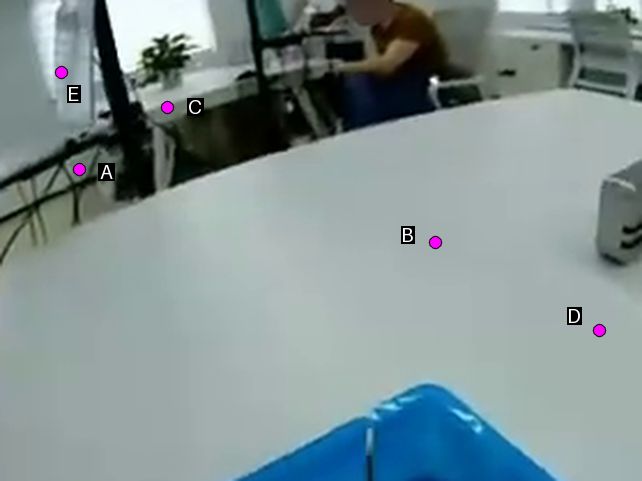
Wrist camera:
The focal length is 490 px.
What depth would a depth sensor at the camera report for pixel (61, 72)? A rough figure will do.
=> 77 cm
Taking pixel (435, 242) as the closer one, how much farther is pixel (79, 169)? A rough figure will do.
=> 306 cm
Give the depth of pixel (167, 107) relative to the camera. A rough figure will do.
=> 192 cm
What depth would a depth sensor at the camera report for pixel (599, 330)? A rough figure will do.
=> 26 cm
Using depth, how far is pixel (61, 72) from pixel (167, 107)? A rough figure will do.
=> 119 cm
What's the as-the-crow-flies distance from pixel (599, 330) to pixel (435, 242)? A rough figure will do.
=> 16 cm
